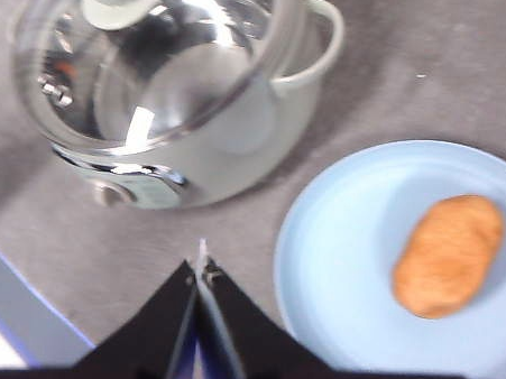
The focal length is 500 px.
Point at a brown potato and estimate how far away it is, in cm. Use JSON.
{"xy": [453, 245], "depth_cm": 32.5}
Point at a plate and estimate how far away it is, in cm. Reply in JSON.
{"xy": [349, 224], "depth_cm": 40.7}
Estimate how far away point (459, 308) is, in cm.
32.8
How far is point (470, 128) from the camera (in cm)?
40.8
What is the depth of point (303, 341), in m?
0.375
